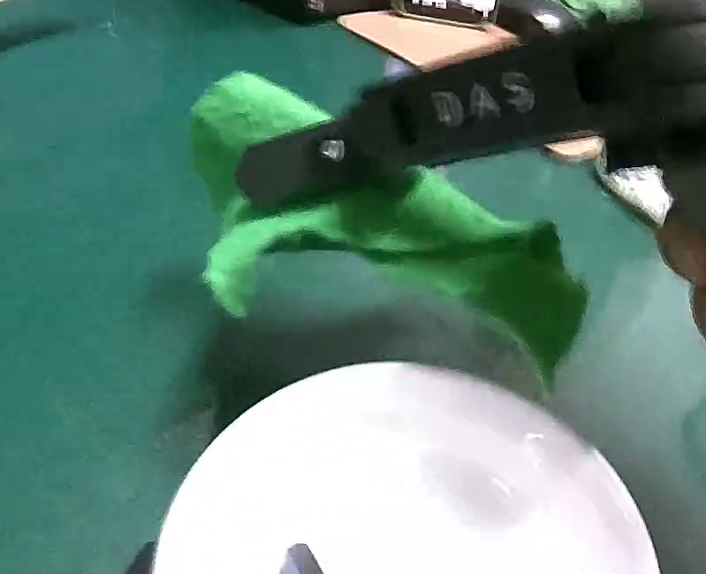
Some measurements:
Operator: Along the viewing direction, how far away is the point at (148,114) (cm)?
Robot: Approximately 33.9 cm.
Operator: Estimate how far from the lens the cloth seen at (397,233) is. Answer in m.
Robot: 0.168 m.
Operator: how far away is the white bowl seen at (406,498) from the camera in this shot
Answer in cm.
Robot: It's roughly 16.7 cm from the lens.
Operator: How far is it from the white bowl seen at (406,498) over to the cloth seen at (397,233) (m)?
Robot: I'd say 0.069 m.
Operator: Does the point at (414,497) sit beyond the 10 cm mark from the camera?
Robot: yes
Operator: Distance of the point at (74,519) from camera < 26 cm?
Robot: yes
